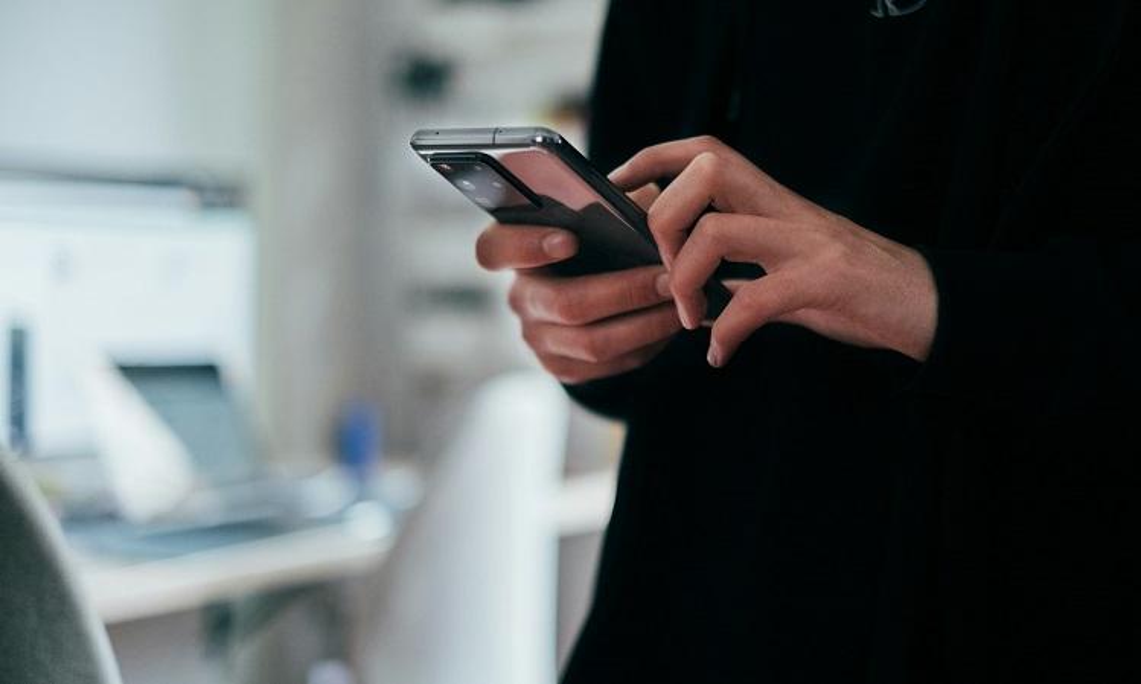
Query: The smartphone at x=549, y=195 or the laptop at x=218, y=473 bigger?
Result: the laptop
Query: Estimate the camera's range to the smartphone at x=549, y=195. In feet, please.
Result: 3.0 feet
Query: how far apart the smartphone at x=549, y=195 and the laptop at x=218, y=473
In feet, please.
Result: 5.0 feet
